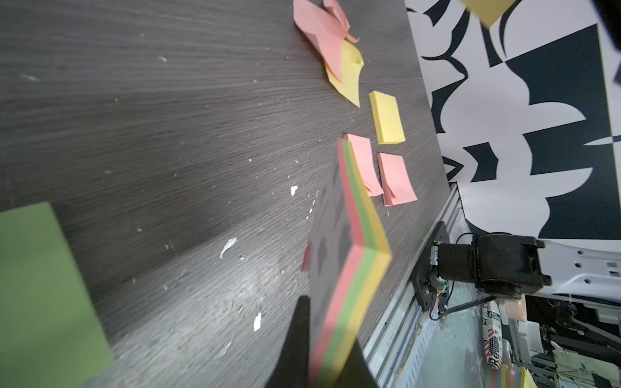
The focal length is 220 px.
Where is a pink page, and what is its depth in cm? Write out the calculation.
Pixel: (361, 143)
Endpoints: (355, 135), (380, 194)
Apparent size = sqrt((380 - 355)^2 + (194 - 135)^2) = 64 px
Actual size: about 7.9 cm
Depth = focal length * actual size / apparent size = 220 * 7.9 / 64 = 27.2 cm
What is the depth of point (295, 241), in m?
0.20
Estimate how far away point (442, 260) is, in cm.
39.2
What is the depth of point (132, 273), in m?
0.12
